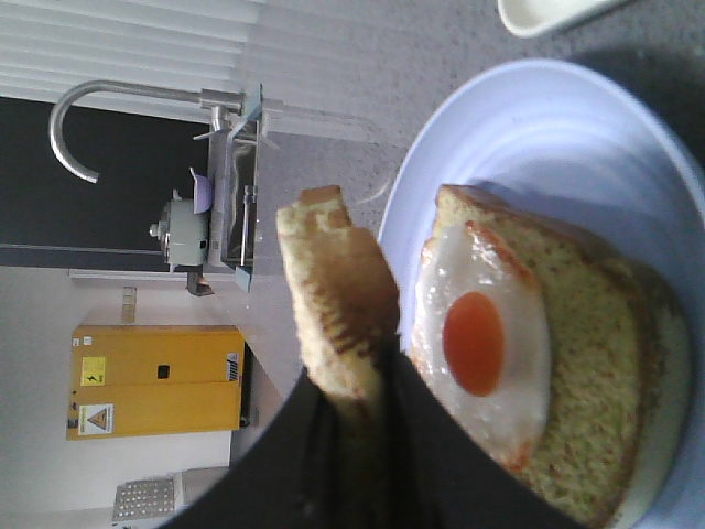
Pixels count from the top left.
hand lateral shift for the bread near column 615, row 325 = Right 74 millimeters.
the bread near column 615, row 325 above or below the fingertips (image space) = Above.
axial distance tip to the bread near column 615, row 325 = 44 millimeters.
